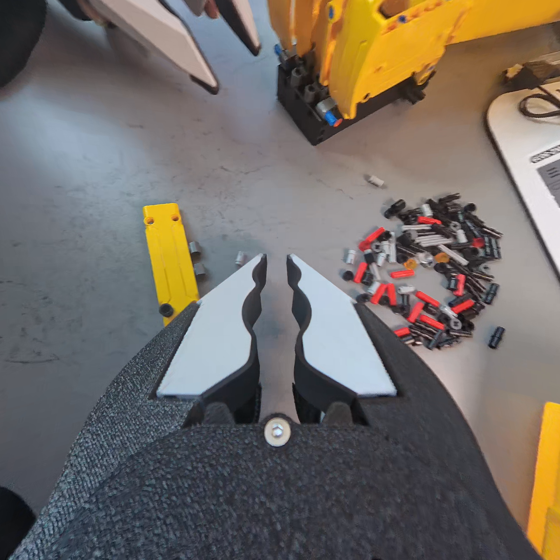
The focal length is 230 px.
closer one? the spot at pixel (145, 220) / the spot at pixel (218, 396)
The spot at pixel (218, 396)
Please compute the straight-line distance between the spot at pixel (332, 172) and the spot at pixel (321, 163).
1.1 centimetres
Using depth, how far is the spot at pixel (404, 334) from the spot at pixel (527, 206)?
14.5 centimetres
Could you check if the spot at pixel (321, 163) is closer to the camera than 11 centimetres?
Nope
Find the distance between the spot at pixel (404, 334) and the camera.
16.3 centimetres
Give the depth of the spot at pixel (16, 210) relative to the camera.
17.0 centimetres
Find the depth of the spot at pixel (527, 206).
18.5 centimetres
